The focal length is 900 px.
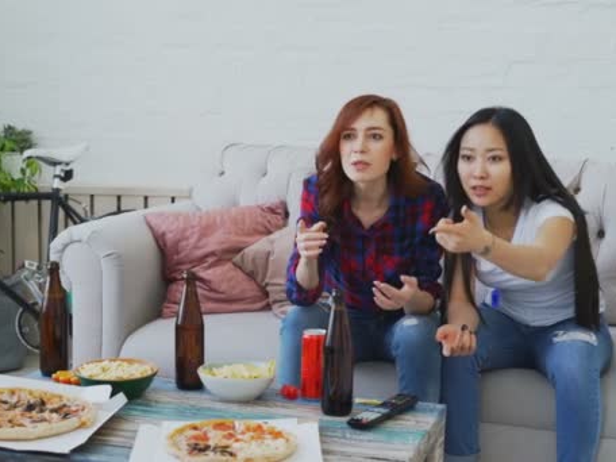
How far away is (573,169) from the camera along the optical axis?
7.90 ft

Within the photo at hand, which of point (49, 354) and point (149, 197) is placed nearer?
point (49, 354)

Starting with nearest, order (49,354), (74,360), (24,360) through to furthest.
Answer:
1. (49,354)
2. (74,360)
3. (24,360)

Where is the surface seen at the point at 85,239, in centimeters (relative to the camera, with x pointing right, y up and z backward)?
(-54, -2, -219)

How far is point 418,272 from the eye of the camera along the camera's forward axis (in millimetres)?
2027

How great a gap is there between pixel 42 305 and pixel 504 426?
1021 mm

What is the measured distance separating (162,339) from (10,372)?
48.2 inches

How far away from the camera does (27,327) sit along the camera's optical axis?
3.02 m

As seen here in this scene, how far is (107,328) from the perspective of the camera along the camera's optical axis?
7.25 ft

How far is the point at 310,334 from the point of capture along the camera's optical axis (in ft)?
5.55

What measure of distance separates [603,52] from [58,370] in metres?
1.89

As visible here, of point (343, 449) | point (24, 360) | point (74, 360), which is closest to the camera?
point (343, 449)

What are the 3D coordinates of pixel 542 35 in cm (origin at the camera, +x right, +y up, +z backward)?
(73, 61, -281)

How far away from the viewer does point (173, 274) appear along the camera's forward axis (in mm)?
2400

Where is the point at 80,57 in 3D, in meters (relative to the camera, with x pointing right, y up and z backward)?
(-0.84, 0.64, -3.31)

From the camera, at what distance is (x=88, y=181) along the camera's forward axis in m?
3.34

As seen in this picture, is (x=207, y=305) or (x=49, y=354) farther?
(x=207, y=305)

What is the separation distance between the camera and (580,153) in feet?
9.24

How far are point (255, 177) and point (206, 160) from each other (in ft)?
1.90

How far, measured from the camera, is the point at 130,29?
128 inches

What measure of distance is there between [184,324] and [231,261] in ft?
2.32

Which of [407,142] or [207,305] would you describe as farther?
[207,305]

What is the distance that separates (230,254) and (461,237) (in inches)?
33.2
